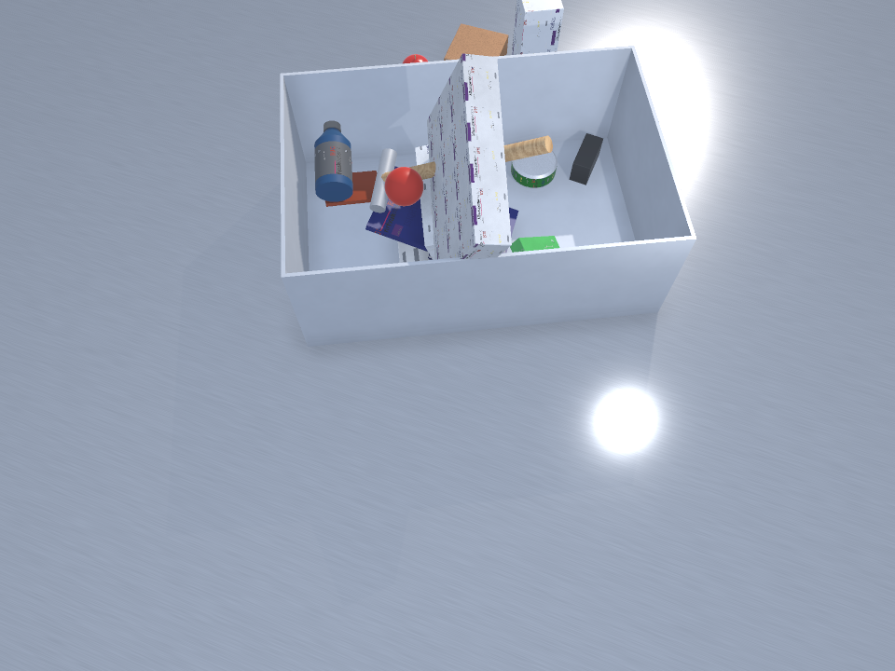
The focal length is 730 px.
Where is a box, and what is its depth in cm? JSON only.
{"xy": [469, 164], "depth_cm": 100.0}
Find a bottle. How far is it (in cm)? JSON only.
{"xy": [333, 164], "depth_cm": 119.8}
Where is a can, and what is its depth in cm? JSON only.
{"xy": [534, 170], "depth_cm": 135.0}
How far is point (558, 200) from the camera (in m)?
1.36
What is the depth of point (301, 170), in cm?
132.5
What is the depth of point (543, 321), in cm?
124.0
